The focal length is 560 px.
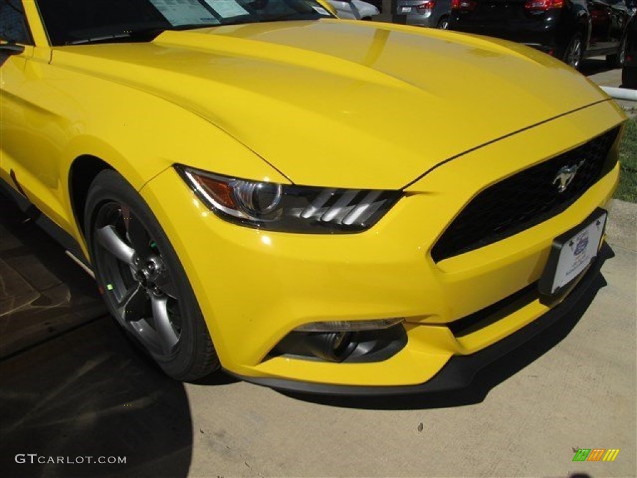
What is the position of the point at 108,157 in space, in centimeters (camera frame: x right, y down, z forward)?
(-72, -28, 191)

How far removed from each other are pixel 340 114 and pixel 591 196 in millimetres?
1071

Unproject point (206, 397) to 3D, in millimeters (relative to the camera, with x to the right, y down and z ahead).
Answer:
(-434, 615, 2182)

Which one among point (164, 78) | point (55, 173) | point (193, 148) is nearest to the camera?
point (193, 148)

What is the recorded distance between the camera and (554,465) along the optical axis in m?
1.88

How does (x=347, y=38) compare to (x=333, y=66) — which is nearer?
(x=333, y=66)

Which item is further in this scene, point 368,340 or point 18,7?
point 18,7

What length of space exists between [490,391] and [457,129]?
106cm

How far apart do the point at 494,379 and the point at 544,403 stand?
201 millimetres

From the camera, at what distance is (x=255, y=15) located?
3.13 meters

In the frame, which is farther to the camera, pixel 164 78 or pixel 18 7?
pixel 18 7

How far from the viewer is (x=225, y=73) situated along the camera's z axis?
79.9 inches

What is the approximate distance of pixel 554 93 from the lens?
214 cm

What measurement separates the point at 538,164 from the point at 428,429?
1.00 meters

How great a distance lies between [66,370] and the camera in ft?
7.67

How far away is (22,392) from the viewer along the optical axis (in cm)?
223

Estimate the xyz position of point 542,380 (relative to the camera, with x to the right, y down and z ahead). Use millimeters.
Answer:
(894, 566, 2244)

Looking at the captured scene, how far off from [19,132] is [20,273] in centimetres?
85

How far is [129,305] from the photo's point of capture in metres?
2.26

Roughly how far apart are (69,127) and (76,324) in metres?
0.97

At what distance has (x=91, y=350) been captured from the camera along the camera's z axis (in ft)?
8.04

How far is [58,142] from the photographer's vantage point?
2.24 meters

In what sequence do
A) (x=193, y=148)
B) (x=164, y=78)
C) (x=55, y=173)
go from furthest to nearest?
(x=55, y=173) > (x=164, y=78) > (x=193, y=148)
